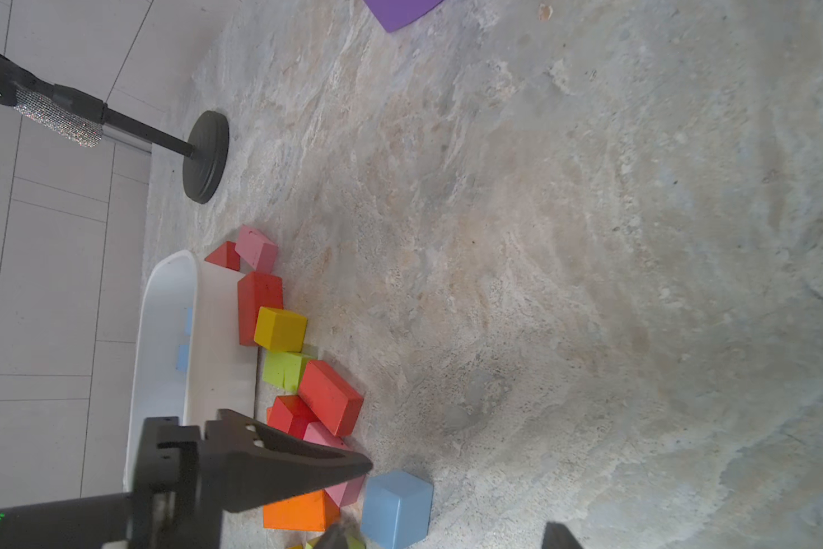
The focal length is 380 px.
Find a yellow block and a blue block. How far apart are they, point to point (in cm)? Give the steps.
Yellow block: pixel (279, 324), depth ≈ 32.0 cm
Blue block: pixel (395, 522), depth ≈ 21.5 cm
Offset across the image ≈ 15.4 cm
Depth offset = 32.0 − 21.5 = 10.5 cm
Distance = √(offset across the image² + depth offset²) = √(15.4² + 10.5²) = 18.6 cm
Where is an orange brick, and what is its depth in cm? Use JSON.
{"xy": [302, 513], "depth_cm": 29.2}
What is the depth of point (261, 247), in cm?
37.5
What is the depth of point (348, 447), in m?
0.287
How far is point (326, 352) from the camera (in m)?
0.318
